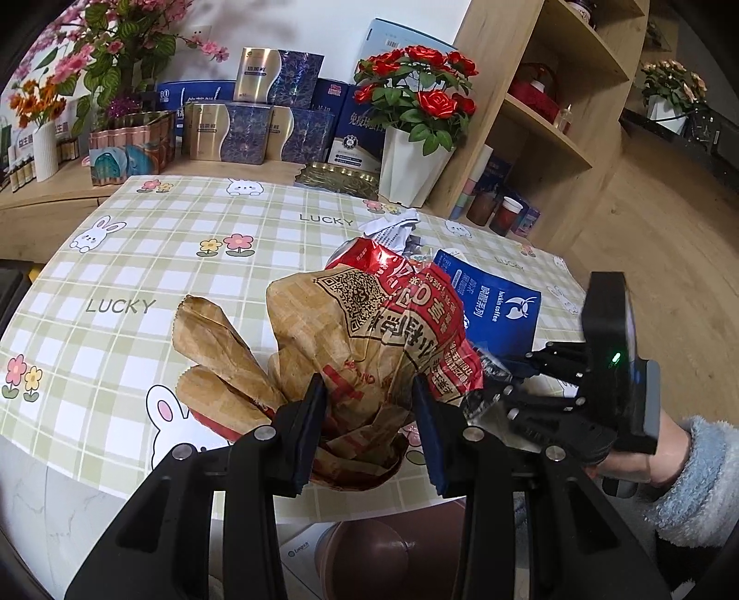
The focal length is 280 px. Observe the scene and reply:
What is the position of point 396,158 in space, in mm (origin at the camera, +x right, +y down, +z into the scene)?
(67, -345, 595)

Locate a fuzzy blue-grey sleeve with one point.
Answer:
(693,466)

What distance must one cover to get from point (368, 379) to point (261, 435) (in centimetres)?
4.9

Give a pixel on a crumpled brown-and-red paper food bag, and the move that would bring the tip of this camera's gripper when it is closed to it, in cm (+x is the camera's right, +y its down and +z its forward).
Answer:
(370, 333), offset (0.1, -2.4, -1.7)

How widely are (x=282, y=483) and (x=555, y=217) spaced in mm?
1010

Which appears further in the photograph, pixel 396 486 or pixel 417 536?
pixel 417 536

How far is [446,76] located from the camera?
40.6 cm

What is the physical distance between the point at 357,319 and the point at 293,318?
28 mm

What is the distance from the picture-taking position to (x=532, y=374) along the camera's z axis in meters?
0.223

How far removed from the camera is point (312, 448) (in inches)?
3.21

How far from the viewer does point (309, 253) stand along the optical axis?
1.233ft

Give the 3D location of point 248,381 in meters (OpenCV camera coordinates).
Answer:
(-0.052, 0.033, 0.114)

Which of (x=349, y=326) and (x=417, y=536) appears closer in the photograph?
(x=349, y=326)

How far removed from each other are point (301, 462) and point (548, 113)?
1.050m

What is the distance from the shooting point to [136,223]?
0.311m

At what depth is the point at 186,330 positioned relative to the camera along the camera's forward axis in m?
0.111

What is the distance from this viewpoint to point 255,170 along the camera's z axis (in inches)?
24.40

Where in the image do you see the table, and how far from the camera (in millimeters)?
(153,259), 277 millimeters

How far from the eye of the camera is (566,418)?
0.147 meters

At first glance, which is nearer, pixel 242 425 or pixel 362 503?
pixel 242 425
